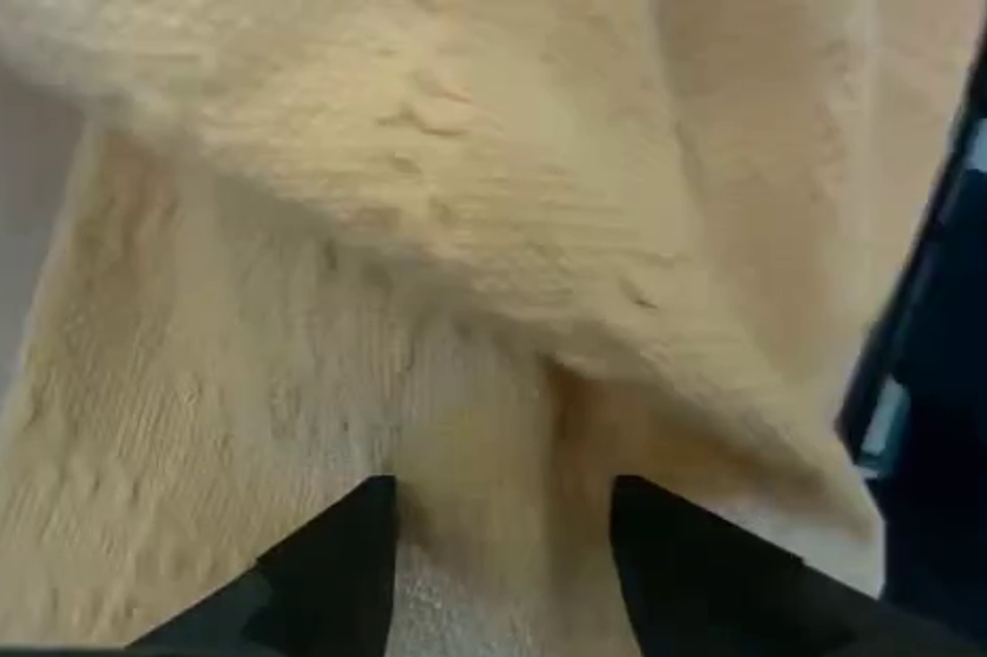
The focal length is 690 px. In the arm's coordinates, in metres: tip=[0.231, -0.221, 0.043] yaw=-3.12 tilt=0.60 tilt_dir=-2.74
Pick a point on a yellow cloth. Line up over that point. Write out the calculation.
Yellow cloth: pixel (480, 457)
Spot straight below the gripper: (506, 506)
Error right in the picture ≈ -0.006 m
Error up in the picture ≈ 0.008 m
Picture right, in the arm's axes = (cos(yaw), sin(yaw)) = (cos(-3.12), sin(-3.12)) = (-1.000, -0.022)
Picture up, in the arm's axes = (-sin(yaw), cos(yaw)) = (0.022, -1.000)
Move = error right * picture right + error up * picture up = -0.006 * (-1.000, -0.022) + 0.008 * (0.022, -1.000) = (0.006, -0.008) m
Goal = tip + move = (0.231, -0.221) + (0.006, -0.008) = (0.237, -0.229) m
Distance to move = sqrt(0.006^2 + (-0.008)^2) = 0.010 m
Lined up already (within 0.02 m)? 0.010 < 0.02, so yes
